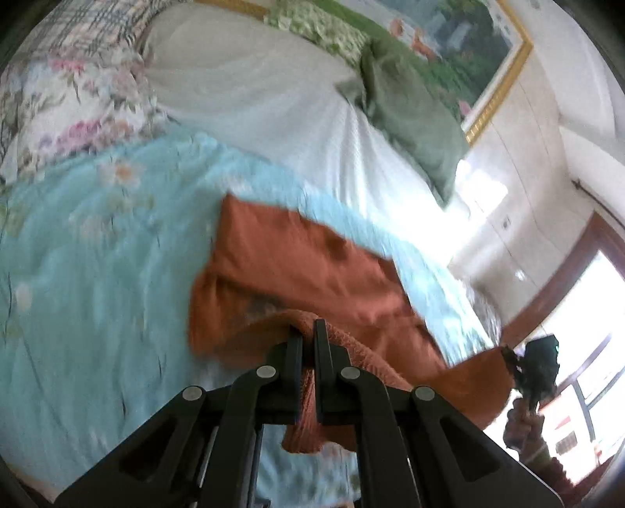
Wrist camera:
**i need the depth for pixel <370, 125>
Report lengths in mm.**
610 millimetres

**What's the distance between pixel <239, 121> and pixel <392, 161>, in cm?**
48.6 centimetres

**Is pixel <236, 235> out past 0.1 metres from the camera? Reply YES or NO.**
YES

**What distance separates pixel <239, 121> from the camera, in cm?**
52.9 centimetres

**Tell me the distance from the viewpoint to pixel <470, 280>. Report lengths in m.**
1.565 metres

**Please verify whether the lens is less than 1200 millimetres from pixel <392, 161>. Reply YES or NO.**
YES

